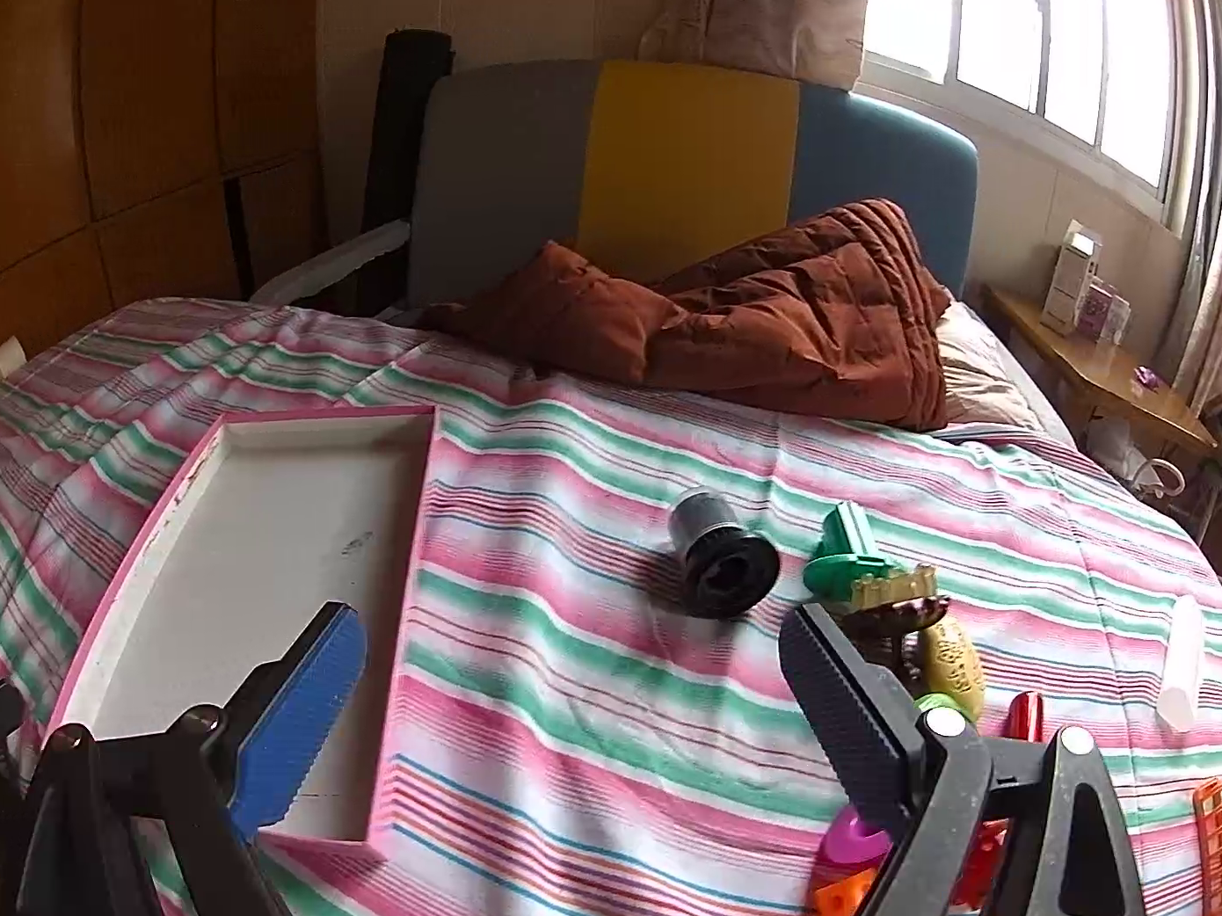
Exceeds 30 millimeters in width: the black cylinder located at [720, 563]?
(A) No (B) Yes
B
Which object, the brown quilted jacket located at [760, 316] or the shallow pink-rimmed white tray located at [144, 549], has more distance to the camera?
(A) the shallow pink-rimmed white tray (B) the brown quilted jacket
B
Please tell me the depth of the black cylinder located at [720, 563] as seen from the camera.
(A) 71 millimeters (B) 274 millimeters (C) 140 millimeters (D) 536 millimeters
B
